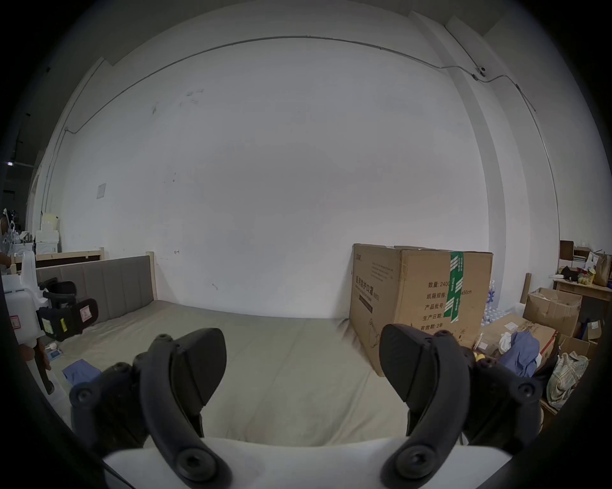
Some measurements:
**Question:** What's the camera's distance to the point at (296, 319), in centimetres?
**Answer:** 110.9 cm.

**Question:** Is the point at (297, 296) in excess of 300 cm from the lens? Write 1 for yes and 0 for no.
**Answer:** 0

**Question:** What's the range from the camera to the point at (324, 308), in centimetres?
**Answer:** I'd estimate 114.3 cm.

